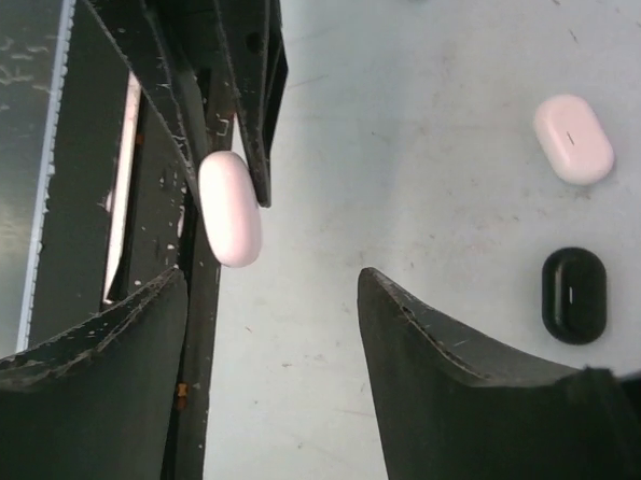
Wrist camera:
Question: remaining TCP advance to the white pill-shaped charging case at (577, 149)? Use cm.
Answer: I'd say 16.1 cm.

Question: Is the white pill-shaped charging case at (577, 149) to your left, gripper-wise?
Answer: No.

